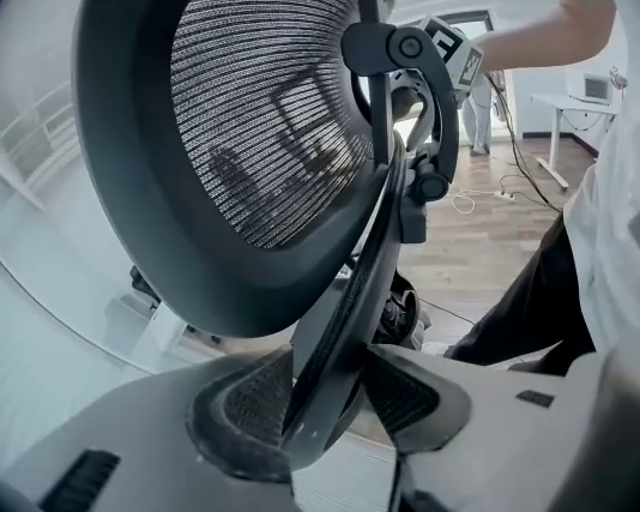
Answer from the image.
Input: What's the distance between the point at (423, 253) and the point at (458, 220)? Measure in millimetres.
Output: Estimated: 485 mm.
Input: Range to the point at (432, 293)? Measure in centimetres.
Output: The point at (432, 293) sits about 105.6 cm away.
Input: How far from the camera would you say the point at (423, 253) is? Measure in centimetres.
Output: The point at (423, 253) sits about 127.5 cm away.
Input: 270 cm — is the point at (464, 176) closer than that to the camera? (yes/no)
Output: Yes
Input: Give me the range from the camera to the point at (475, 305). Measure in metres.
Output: Maybe 0.868 m.
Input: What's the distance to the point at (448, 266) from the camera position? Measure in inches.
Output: Roughly 43.5 in.
